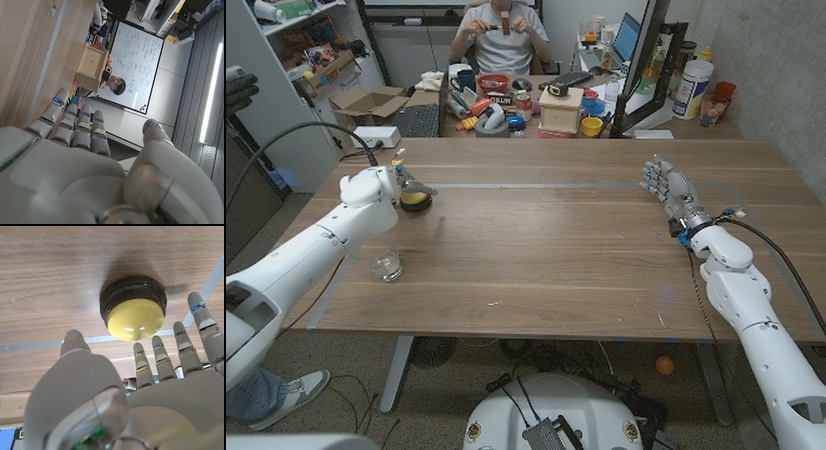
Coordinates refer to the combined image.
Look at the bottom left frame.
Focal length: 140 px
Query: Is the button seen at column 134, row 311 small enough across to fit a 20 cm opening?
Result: yep
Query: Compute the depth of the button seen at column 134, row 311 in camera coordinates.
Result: The depth is 14.9 cm.
